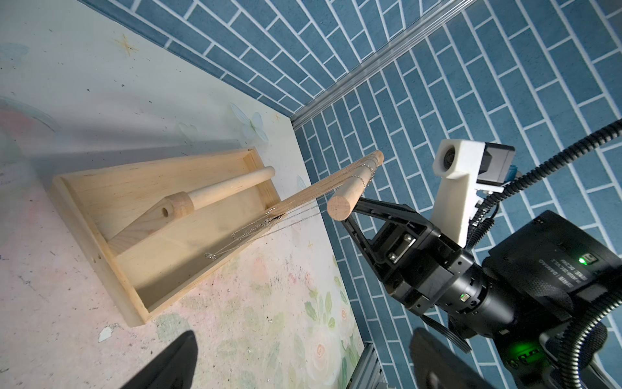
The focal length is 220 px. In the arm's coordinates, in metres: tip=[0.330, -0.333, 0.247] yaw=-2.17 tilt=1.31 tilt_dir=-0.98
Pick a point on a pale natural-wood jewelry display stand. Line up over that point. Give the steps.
Pale natural-wood jewelry display stand: pixel (89, 235)
Spot straight below the gripper: (104, 360)
Error right in the image ≈ -0.062 m
Error up in the image ≈ 0.086 m
Image right, in the arm's axes = (cos(yaw), sin(yaw)) = (cos(-2.17), sin(-2.17)) = (-0.564, -0.826)
Image up, in the arm's axes = (-sin(yaw), cos(yaw)) = (0.826, -0.564)
Move = error right * image right + error up * image up = -0.062 * (-0.564, -0.826) + 0.086 * (0.826, -0.564) = (0.106, 0.003) m
Target = tip + move = (0.330, -0.333) + (0.106, 0.003) = (0.436, -0.330) m
Distance to move = sqrt(0.106^2 + 0.003^2) = 0.106 m
Lined up before moving (within 0.02 m)? 0.106 >= 0.02, so no
